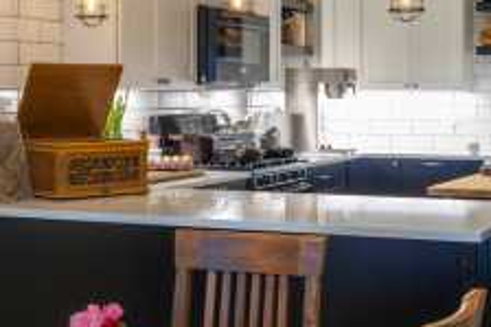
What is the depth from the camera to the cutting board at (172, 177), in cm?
516.6
